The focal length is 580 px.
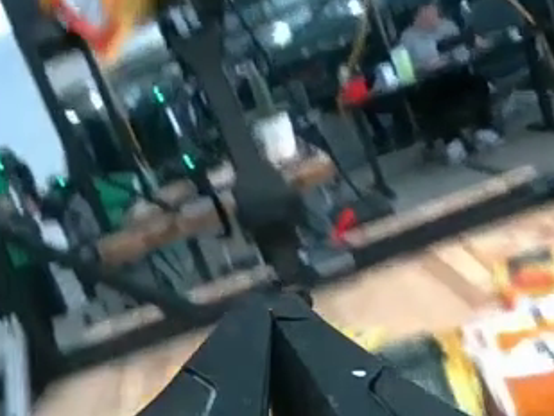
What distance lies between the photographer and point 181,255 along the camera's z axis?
1.913 m

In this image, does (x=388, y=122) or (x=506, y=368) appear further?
(x=388, y=122)

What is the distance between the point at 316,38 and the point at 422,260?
4105 millimetres

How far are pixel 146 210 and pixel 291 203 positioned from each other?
1.370 m

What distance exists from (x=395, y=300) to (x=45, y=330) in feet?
1.535

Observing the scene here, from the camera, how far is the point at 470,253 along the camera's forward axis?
0.708m

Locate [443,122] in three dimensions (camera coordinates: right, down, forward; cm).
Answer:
(120.7, -62.2, 443.4)

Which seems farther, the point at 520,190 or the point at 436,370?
the point at 520,190

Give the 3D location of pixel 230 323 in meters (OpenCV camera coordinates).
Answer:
(-0.007, 0.018, 0.090)

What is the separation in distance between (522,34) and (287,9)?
5.657ft

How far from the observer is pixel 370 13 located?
179.98 inches

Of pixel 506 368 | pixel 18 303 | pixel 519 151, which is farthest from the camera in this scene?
pixel 519 151

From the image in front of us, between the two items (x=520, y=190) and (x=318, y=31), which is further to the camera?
(x=318, y=31)

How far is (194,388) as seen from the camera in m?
0.068

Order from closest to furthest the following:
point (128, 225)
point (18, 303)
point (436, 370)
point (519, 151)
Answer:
point (436, 370), point (18, 303), point (128, 225), point (519, 151)

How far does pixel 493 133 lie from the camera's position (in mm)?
4476

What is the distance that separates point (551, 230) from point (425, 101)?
3872 millimetres

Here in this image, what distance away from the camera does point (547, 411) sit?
1.001ft

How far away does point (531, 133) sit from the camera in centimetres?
458.9

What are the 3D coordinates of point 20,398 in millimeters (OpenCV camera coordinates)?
(-321, 239, 695)

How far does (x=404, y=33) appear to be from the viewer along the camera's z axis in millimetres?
4523

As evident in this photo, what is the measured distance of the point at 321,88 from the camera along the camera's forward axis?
15.105 ft

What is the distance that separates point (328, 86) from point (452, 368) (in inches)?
172.37
